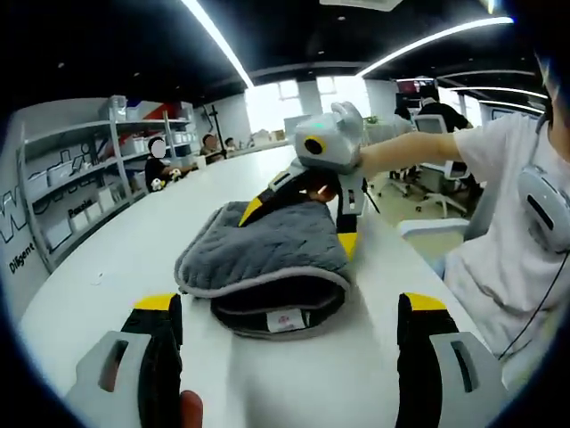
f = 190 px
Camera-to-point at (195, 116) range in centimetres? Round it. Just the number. 482
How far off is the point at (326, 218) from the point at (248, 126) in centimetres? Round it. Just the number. 614
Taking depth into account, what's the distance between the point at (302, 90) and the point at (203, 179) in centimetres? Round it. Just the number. 563
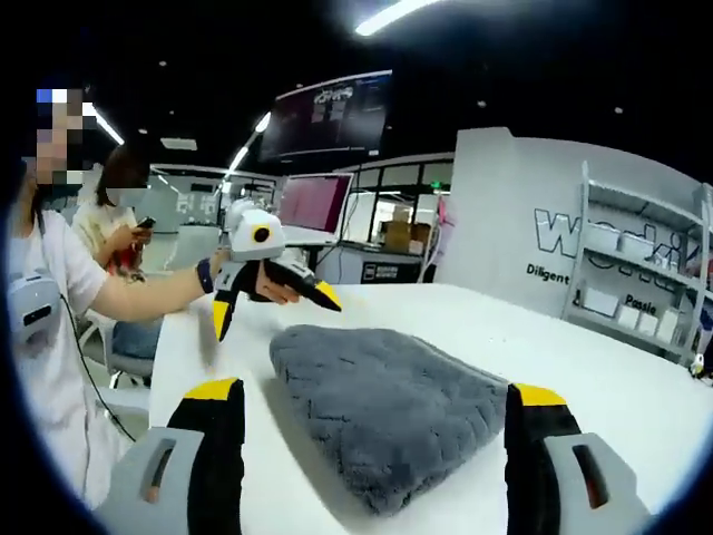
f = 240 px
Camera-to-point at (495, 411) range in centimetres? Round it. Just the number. 15
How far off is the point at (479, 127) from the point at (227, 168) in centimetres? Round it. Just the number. 518
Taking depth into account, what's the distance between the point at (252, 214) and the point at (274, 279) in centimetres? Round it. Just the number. 10
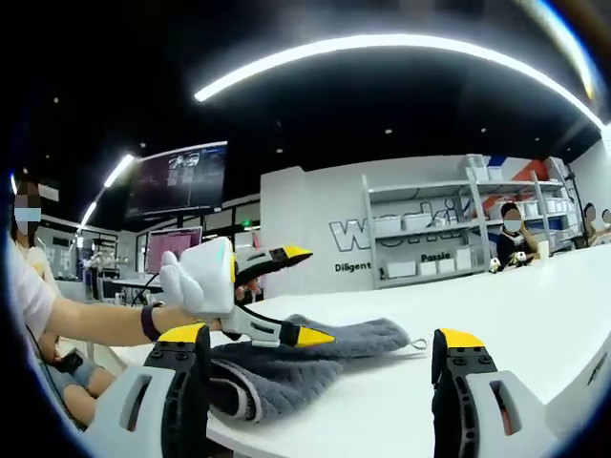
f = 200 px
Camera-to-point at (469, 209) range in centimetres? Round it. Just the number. 247
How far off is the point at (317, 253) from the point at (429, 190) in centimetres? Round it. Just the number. 181
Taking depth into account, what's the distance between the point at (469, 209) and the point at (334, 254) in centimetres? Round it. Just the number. 224
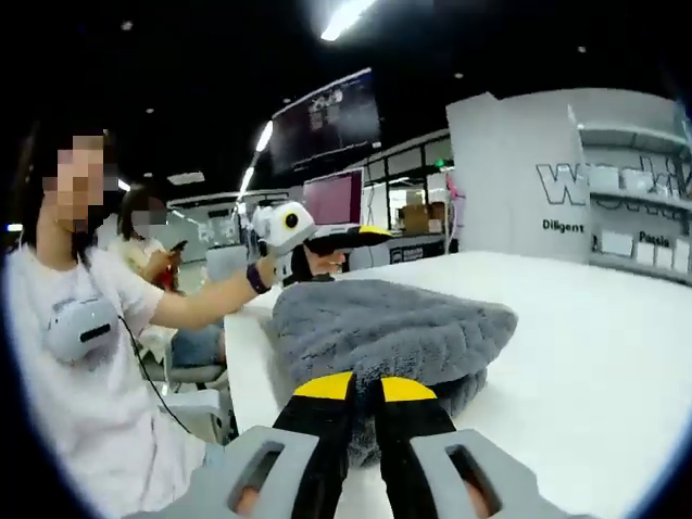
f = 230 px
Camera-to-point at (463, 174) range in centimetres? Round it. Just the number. 241
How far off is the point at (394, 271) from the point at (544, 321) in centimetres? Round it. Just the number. 49
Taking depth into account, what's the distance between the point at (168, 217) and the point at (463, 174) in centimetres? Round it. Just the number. 619
